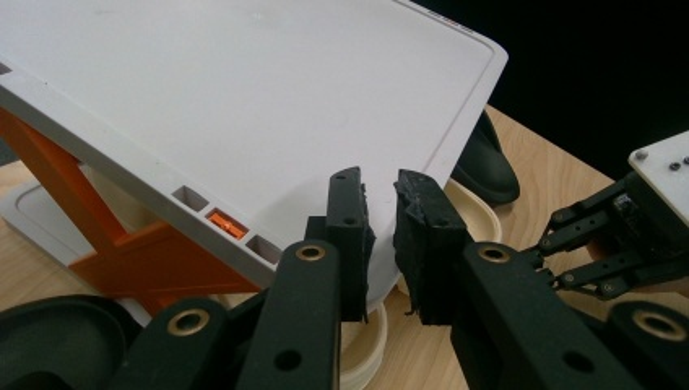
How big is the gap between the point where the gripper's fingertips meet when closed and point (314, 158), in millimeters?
37

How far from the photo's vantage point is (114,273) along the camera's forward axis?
195mm

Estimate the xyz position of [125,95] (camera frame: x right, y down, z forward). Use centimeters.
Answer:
(-8.2, -3.8, 13.1)

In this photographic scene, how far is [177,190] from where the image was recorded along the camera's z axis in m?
0.095

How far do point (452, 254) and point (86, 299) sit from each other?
0.763 ft

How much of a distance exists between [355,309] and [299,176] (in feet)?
0.193

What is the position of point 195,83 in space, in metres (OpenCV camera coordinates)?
(-0.065, -0.048, 0.152)

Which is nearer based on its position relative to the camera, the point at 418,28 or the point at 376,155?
the point at 376,155

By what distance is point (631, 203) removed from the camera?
233 millimetres

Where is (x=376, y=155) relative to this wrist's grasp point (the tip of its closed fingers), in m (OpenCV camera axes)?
(0.003, -0.019, 0.037)

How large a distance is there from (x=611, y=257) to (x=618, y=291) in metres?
0.022

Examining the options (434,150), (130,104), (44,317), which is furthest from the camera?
(44,317)

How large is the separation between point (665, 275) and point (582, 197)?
0.882 feet

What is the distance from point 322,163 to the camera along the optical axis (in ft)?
0.445

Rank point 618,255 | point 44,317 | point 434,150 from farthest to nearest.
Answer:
point 618,255 > point 44,317 > point 434,150

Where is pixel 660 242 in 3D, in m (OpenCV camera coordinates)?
(0.196, 0.030, 0.217)

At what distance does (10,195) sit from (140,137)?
0.750 ft

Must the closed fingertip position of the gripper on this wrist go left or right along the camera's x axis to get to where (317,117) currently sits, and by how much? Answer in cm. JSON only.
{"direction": "left", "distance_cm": 2.2}

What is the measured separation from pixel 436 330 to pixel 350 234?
0.240 m

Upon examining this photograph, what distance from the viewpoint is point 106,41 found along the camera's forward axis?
0.155 m

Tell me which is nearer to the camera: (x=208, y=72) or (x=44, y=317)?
(x=208, y=72)

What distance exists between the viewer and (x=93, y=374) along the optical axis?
0.636ft

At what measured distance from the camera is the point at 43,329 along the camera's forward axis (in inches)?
7.90

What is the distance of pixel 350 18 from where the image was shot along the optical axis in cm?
23.3

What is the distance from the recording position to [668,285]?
0.234 metres

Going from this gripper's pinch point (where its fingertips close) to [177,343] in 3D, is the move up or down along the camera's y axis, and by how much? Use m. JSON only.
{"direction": "down", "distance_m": 0.021}

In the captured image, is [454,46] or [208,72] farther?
[454,46]
